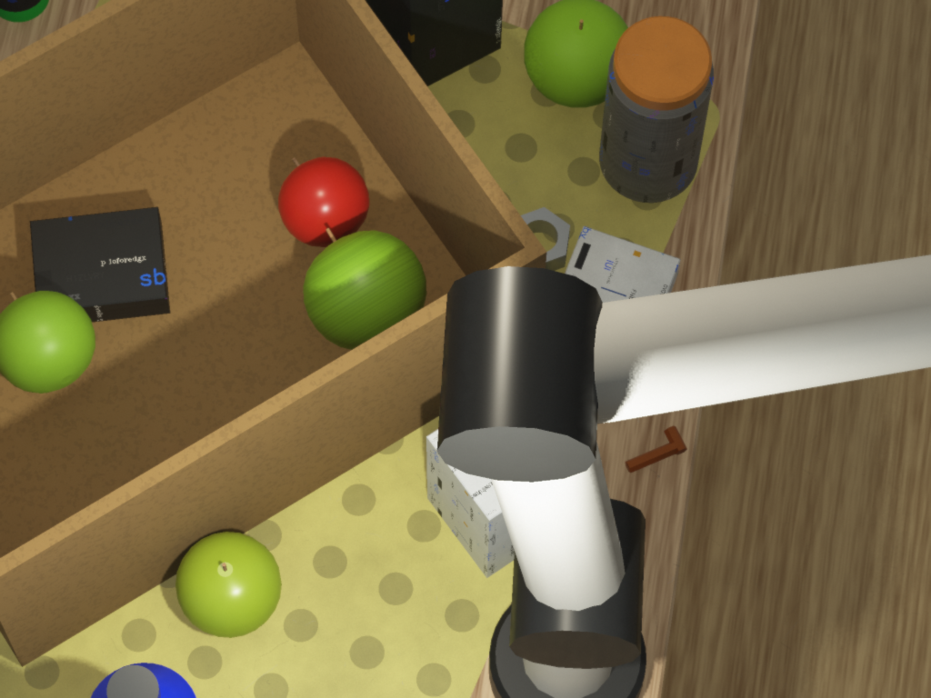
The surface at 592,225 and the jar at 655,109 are 0.15 m apart.
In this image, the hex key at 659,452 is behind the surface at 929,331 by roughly 0.42 m.
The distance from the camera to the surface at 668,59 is 1.89 m.
